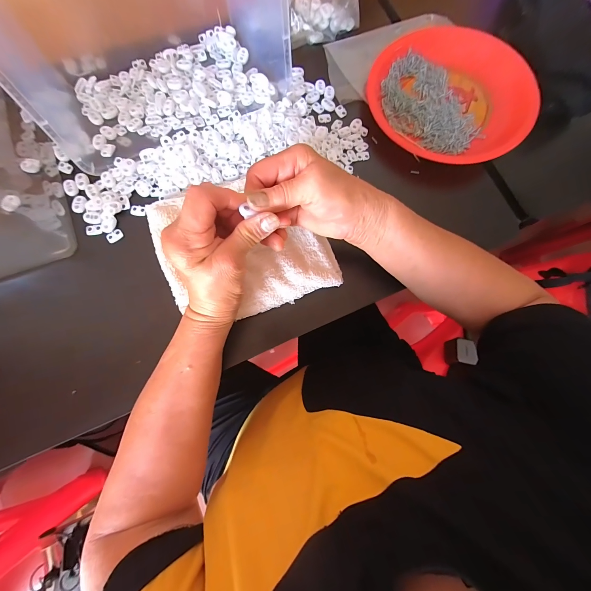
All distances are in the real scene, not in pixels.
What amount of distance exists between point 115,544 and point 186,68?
553mm

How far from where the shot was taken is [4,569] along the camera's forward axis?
2.143 feet

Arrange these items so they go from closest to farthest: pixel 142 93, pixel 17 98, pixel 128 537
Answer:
pixel 128 537
pixel 17 98
pixel 142 93

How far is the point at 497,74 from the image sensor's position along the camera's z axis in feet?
1.25

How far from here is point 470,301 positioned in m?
0.28

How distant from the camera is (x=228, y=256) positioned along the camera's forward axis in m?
0.22

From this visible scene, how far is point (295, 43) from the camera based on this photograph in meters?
0.41

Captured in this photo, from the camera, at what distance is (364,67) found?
40.3 cm

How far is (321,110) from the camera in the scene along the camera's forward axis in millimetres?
387

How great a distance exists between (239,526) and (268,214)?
0.24m

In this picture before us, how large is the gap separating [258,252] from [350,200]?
0.13 meters

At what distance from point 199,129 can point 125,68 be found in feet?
0.50

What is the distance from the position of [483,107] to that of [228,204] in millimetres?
418

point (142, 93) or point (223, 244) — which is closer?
point (223, 244)

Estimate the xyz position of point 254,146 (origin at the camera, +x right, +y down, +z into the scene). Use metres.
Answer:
(-0.056, -0.203, 0.358)

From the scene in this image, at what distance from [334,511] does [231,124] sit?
0.44m

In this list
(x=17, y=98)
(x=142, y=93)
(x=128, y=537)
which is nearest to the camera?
(x=128, y=537)

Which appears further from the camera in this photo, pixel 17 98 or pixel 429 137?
pixel 429 137

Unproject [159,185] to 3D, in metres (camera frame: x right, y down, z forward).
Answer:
(-0.177, -0.144, 0.344)

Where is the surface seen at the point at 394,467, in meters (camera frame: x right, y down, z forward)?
(0.072, 0.125, 0.191)

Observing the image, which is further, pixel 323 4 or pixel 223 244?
pixel 323 4

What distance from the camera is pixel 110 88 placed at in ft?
1.21

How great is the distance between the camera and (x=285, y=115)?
0.37 metres
